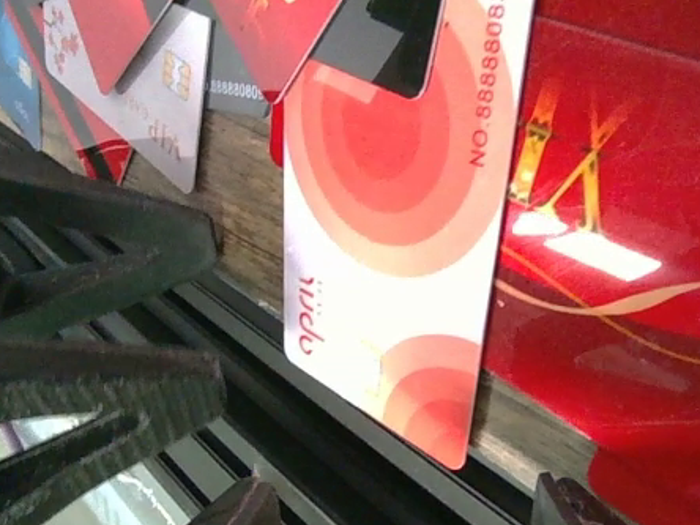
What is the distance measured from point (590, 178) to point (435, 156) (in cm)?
2.7

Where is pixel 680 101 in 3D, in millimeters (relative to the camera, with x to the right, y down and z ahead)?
(39, -19, 71)

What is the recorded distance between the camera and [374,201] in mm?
112

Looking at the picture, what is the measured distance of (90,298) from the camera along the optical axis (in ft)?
0.522

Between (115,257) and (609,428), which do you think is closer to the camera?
(609,428)

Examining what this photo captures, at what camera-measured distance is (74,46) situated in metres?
0.187

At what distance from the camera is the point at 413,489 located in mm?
142

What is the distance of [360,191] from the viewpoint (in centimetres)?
11.5

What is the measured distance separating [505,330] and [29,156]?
0.111 meters

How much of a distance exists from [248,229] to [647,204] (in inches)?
3.70

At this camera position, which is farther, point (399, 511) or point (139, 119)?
point (139, 119)

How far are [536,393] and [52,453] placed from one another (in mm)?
92

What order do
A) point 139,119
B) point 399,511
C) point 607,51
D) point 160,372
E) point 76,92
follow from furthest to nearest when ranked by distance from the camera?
point 76,92 > point 139,119 > point 399,511 > point 160,372 > point 607,51

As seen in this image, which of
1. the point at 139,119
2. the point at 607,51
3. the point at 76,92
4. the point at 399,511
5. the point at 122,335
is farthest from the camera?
the point at 122,335

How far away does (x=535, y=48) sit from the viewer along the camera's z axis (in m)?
0.083

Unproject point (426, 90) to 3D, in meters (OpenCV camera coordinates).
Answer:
(0.012, -0.027, 0.098)

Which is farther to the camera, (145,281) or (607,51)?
(145,281)

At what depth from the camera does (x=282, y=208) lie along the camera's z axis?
135 mm

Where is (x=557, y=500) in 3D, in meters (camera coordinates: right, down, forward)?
(0.029, 0.033, 0.081)

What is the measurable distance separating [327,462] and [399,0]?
0.112 metres

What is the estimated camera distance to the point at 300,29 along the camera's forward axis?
115mm

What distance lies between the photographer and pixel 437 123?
0.098 meters

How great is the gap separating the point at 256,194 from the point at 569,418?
8.4cm
